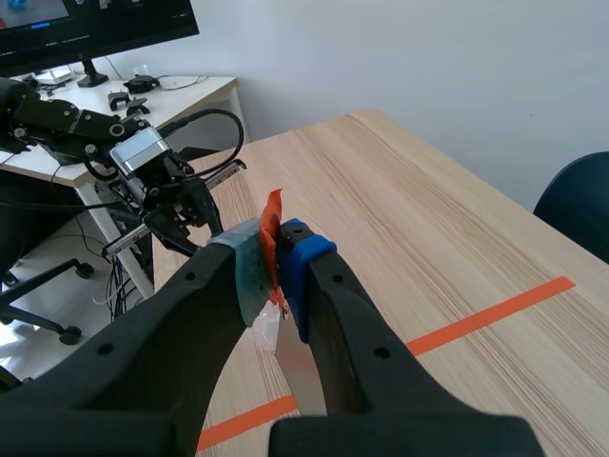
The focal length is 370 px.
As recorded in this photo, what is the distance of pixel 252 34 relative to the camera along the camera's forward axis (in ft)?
4.015

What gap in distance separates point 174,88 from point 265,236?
144.0 cm

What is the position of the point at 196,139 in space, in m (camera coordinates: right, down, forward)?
(-0.495, -0.378, 1.614)

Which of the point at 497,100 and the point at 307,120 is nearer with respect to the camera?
the point at 497,100

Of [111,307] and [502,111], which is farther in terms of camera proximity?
[111,307]

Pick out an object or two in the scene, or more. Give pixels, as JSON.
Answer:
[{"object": "plate", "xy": [297, 376]}]

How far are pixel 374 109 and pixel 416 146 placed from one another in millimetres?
220

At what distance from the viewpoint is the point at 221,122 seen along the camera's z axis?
150.6cm

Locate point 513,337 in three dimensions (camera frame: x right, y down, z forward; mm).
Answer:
(241, 132, 439)

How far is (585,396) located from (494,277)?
171 mm

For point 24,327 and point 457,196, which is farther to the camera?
point 24,327

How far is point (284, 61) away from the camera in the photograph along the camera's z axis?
1237 mm

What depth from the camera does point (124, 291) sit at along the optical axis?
1526 mm

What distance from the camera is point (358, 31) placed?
1.070 m

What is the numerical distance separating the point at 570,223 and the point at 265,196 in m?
0.537

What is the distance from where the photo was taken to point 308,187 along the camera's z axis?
29.47 inches

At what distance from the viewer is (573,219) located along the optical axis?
0.597 meters

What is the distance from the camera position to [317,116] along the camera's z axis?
4.355 ft
